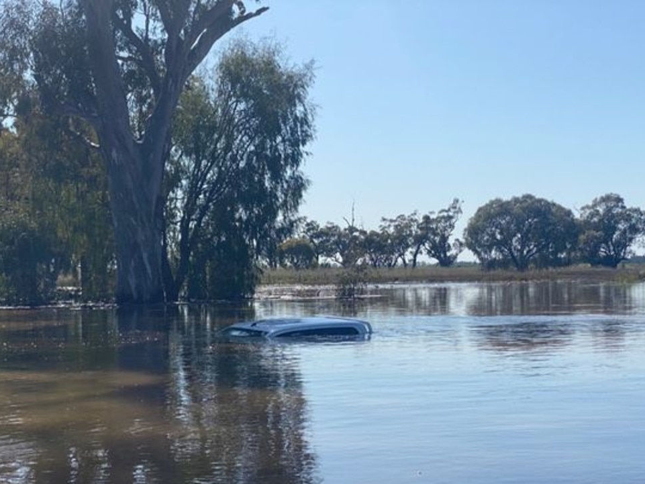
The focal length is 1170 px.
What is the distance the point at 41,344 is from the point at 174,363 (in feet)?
22.5

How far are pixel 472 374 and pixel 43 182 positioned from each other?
116 feet

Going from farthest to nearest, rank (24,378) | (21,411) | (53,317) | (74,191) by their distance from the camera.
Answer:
(74,191), (53,317), (24,378), (21,411)

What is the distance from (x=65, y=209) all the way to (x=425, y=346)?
1197 inches

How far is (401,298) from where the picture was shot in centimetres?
5509

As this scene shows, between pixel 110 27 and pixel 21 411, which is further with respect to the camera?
pixel 110 27

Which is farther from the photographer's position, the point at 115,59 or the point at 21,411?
the point at 115,59

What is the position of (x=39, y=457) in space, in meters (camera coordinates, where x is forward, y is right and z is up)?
(12.62, -3.06, -2.33)

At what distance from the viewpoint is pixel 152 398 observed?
57.6 ft

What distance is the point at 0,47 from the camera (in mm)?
47095

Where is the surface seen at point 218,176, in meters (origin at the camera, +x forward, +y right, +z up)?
(56.40, -5.02, 3.18)

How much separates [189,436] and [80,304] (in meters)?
41.4

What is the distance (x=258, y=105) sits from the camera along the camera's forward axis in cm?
5589

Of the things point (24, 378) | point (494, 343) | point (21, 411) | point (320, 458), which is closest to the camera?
point (320, 458)

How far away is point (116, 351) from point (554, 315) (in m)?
16.3

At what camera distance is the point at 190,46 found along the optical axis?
49617mm

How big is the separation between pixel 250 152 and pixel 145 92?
627cm

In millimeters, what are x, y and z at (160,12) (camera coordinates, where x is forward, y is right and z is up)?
(49233, -6848, 9678)

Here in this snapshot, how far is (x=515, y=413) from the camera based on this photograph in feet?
50.6

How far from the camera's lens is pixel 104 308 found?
1970 inches

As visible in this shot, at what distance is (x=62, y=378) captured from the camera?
20717 mm

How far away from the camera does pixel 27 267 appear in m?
53.4

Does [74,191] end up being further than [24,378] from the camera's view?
Yes
